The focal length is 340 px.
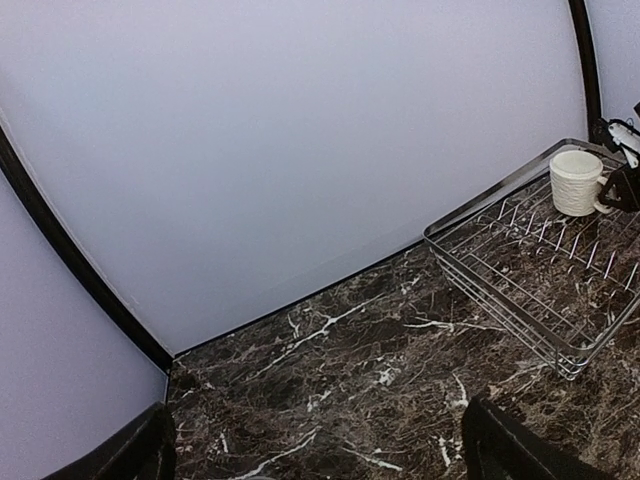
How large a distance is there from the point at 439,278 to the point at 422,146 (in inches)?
9.70

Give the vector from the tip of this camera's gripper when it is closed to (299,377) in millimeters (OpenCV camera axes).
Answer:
(-22, 160, 418)

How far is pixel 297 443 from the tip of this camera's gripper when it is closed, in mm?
391

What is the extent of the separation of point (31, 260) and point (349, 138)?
23.66 inches

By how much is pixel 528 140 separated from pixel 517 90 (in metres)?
0.119

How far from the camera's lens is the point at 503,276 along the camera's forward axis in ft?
1.619

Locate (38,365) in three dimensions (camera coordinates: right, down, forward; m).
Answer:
(-0.405, 0.184, 0.373)

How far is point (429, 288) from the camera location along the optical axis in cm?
55.2

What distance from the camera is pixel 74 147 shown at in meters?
0.486

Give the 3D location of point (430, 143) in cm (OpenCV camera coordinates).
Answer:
(22.4, -18.4, 60.6)

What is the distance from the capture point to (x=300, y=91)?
526 mm

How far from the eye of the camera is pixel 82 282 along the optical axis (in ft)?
1.863

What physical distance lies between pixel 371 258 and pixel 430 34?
45.3cm

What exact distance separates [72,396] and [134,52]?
554 mm

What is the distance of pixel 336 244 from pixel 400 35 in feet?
1.340

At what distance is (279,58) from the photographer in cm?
49.6

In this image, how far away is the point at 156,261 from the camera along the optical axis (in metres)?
0.611

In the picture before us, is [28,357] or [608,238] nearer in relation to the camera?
[28,357]

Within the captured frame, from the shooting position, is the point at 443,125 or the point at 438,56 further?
the point at 443,125

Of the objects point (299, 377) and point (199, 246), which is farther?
point (199, 246)

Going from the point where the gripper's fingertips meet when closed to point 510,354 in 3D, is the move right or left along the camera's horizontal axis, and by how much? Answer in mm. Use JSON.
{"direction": "right", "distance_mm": 260}

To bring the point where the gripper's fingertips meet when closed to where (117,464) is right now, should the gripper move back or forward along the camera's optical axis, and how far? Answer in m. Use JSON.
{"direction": "back", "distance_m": 0.034}

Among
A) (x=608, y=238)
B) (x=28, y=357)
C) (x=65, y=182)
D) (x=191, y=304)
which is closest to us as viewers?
(x=28, y=357)

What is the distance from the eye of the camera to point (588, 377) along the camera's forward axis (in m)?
0.299

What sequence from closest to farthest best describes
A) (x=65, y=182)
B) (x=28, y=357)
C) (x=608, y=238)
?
(x=28, y=357) < (x=608, y=238) < (x=65, y=182)

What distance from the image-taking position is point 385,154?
1.973 feet

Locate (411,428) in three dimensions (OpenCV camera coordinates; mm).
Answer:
(123, 231, 368)
